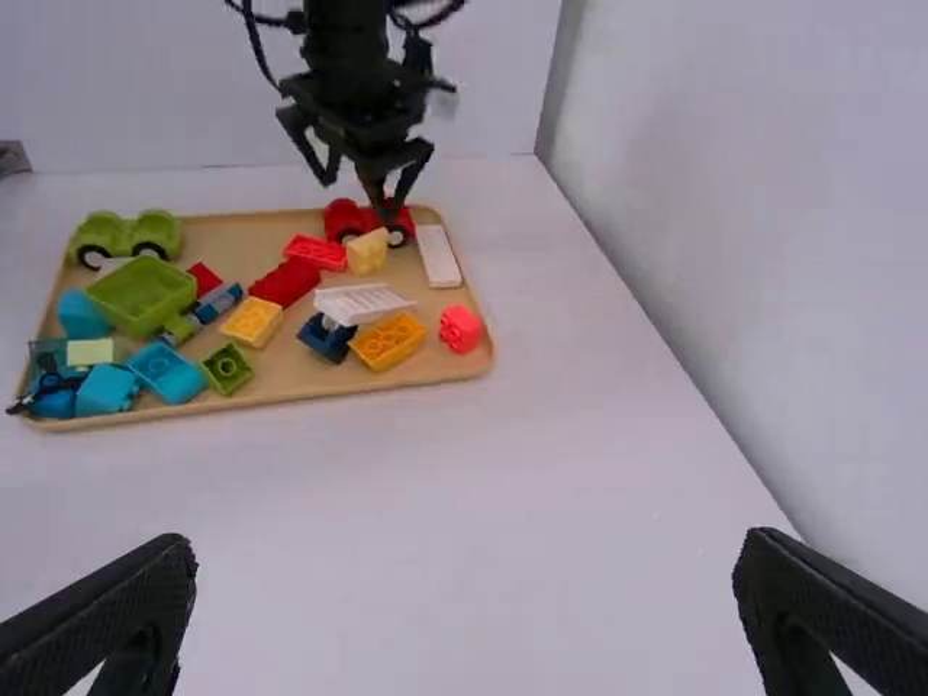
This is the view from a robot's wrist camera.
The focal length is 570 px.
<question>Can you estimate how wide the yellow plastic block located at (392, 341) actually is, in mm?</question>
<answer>39mm.</answer>
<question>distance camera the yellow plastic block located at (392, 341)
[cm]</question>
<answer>48.9cm.</answer>
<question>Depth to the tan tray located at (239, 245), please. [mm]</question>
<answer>593mm.</answer>
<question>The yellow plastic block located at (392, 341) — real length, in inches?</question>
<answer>2.4in.</answer>
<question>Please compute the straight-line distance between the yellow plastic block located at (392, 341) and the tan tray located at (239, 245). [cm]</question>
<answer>22.6cm.</answer>
